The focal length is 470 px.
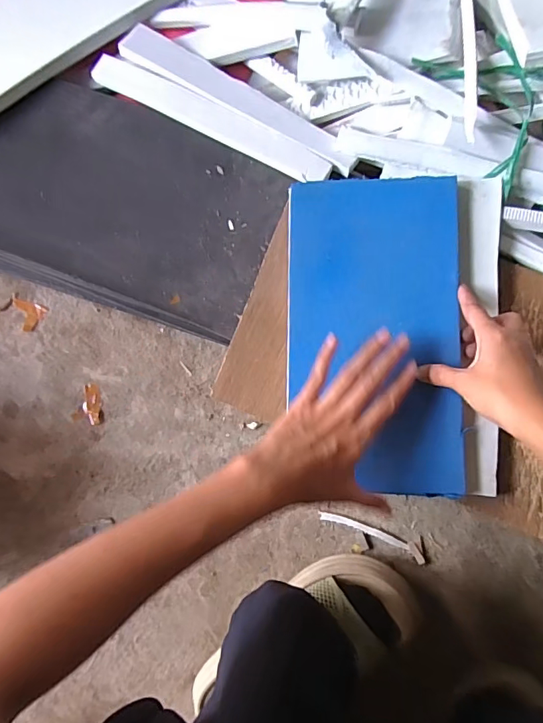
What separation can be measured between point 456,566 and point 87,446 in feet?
1.369

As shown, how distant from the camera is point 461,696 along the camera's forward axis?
459mm

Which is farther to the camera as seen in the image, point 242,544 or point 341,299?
point 242,544

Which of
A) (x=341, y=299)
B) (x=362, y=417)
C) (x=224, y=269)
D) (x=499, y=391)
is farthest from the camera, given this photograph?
(x=224, y=269)

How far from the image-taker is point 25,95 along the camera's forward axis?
0.520 metres

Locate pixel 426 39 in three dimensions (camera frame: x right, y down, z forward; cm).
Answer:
(14.6, -30.3, 43.9)

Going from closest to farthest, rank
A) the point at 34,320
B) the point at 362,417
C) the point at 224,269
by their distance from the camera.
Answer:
the point at 362,417
the point at 224,269
the point at 34,320

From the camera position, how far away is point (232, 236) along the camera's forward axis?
1.595 ft

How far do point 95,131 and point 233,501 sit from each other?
43.3 cm

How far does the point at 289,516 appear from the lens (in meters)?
0.503

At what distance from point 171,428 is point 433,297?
30.8 cm

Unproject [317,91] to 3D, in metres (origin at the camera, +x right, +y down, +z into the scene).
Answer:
(0.048, -0.282, 0.488)

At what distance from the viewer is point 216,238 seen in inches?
19.20

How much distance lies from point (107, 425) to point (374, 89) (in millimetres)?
458

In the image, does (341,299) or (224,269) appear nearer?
(341,299)

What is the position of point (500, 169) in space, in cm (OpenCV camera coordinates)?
(21.0, -17.6, 42.8)

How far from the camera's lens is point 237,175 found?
1.602ft

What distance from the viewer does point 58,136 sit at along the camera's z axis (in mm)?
517

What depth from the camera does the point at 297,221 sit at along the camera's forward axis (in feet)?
1.425

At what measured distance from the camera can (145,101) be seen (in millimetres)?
510

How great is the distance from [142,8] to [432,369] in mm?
512

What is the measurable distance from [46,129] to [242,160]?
0.743 ft

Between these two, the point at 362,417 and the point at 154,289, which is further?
the point at 154,289
